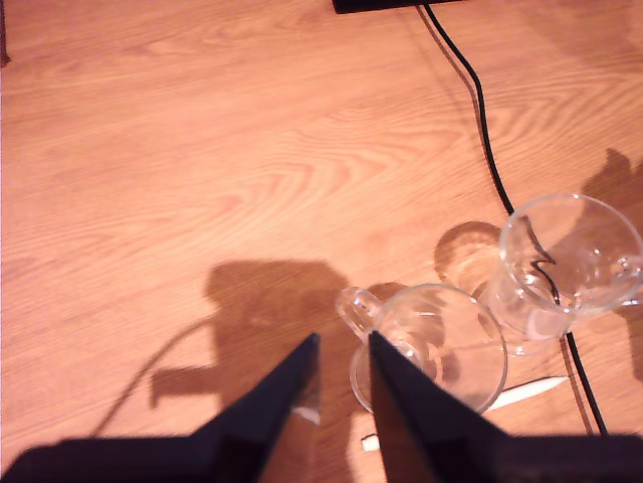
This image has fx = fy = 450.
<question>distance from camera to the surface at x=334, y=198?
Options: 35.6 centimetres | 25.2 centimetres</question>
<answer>35.6 centimetres</answer>
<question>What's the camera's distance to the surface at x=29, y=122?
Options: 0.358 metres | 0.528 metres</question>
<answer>0.358 metres</answer>
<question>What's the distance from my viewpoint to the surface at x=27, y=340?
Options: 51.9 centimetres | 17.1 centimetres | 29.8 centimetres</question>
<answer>29.8 centimetres</answer>
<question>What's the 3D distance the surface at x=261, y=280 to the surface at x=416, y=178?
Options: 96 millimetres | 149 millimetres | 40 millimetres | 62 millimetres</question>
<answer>149 millimetres</answer>
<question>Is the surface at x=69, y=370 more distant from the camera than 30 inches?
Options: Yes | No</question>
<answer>No</answer>
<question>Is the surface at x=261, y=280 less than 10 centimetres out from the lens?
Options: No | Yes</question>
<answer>No</answer>
